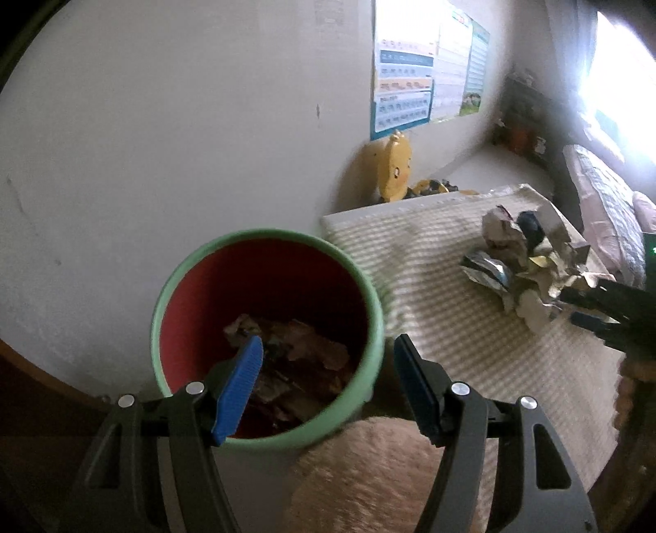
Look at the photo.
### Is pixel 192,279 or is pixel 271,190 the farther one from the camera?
pixel 271,190

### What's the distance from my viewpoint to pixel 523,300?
23.2 cm

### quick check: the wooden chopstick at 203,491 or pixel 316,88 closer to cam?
I'd need a view that shows the wooden chopstick, and this one doesn't.

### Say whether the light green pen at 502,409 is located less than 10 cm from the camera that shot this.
The camera can't see the light green pen from here.

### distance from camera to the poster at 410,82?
60.2 cm

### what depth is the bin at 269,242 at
29.8 cm

